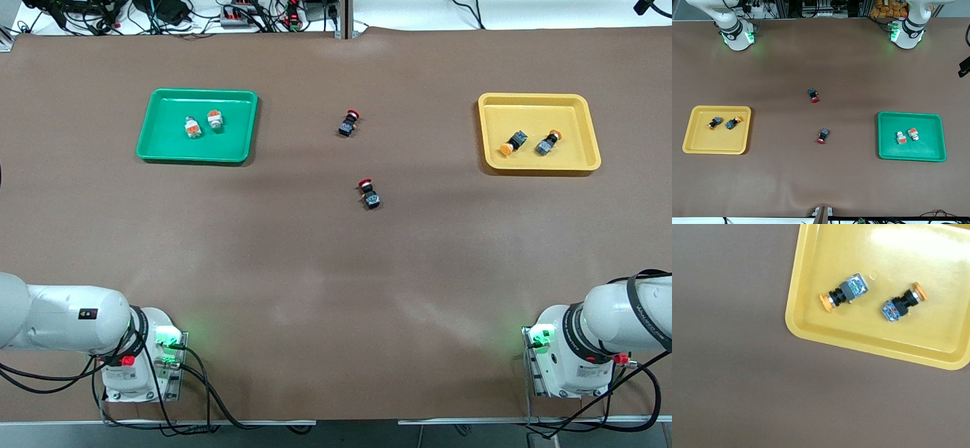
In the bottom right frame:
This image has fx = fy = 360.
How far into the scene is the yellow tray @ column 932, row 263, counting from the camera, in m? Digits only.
0.602
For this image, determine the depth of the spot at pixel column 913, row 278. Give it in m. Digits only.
0.612
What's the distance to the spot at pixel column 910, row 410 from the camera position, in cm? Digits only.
65.3
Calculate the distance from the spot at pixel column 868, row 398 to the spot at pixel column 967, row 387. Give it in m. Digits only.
0.182
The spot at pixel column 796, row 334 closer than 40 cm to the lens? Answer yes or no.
no
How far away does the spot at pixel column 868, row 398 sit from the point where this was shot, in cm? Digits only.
66.4
